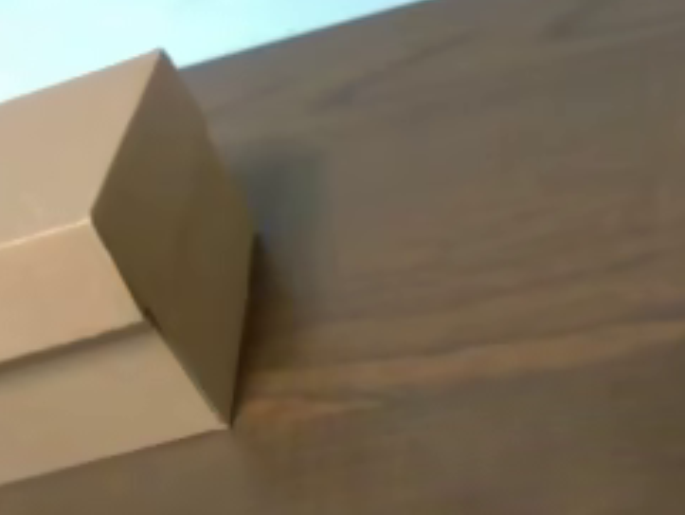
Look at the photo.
Find out if the point at 95,462 is farther than 50 centimetres from the camera
(yes/no) No
Distance of the point at 132,72 from the lens? 38.8 centimetres
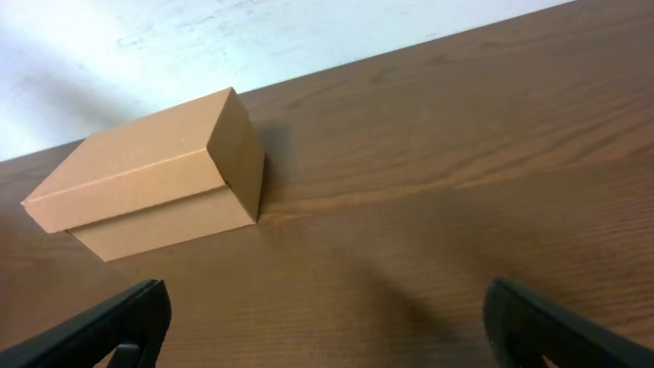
Find out if the point at 126,312 is farther than 20 centimetres from the camera
(yes/no) No
Distance of the point at 424,311 from the lens? 23.4 centimetres
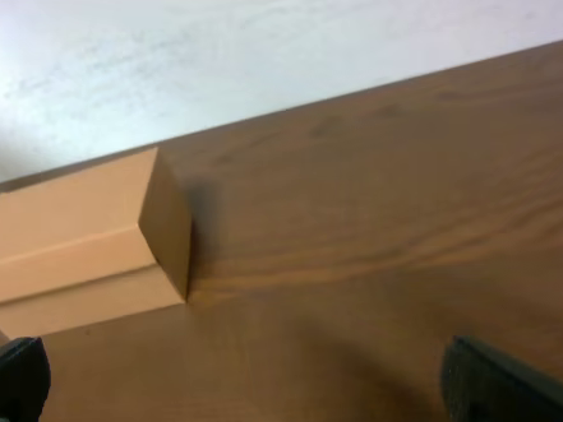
Find out if the point at 54,357 is farther than 16 centimetres from the camera
(yes/no) Yes
Distance of the point at 532,272 from the lens? 33.3 centimetres
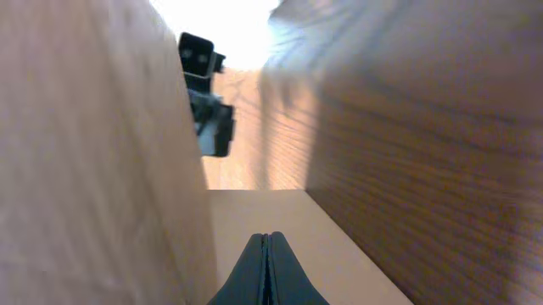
Find out if the point at 233,26 is farther than 20 centimetres from the camera
(yes/no) Yes
Distance of the point at 349,235 from the lens? 20.9 centimetres
